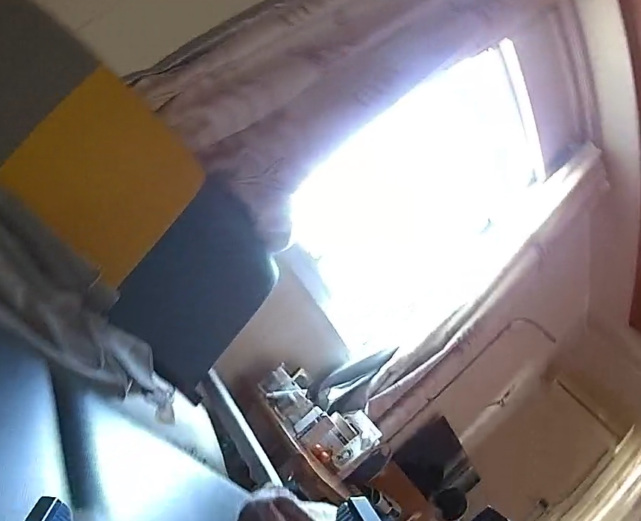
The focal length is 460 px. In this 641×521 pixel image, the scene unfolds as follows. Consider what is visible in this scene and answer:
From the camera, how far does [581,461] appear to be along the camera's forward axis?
2.747 metres

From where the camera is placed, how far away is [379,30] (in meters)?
1.284

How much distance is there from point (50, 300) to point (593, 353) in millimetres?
3619

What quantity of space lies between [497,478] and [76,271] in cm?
310.6

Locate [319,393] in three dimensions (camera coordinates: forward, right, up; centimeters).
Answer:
(187.7, 0.3, -55.6)

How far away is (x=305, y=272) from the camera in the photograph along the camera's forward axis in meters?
1.735

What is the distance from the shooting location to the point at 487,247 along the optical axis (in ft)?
7.247

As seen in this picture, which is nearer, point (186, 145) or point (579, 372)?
point (186, 145)

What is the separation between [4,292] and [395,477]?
7.708 ft

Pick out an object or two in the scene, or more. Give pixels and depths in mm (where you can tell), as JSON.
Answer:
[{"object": "cluttered desk", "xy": [326, 431], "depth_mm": 1628}, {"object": "bright window", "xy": [421, 170]}]

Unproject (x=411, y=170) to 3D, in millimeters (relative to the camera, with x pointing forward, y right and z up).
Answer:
(1875, 389, 384)

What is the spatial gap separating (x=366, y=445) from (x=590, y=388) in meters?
2.284

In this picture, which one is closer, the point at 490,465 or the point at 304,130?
the point at 304,130

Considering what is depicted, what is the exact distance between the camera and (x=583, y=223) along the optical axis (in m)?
2.437

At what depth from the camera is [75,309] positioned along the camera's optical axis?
798mm

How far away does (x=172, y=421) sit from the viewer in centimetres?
86.3

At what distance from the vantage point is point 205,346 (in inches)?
46.02

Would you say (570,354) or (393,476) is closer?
(393,476)
